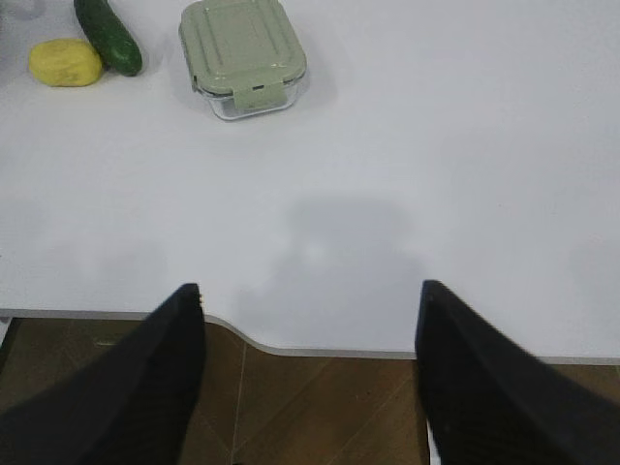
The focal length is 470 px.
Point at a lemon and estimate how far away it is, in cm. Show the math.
Pixel: (65, 61)
Edges: (65, 39), (65, 86)
Size in pixels = 86 - 39 = 47 px
Physical size: about 4.6 cm
Distance from the camera = focal length * physical size / size in pixels = 470 * 4.6 / 47 = 46.0 cm
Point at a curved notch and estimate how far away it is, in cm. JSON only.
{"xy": [261, 344], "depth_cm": 34.2}
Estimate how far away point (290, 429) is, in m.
1.05
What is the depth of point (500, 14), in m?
0.55
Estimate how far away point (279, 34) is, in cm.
45.1
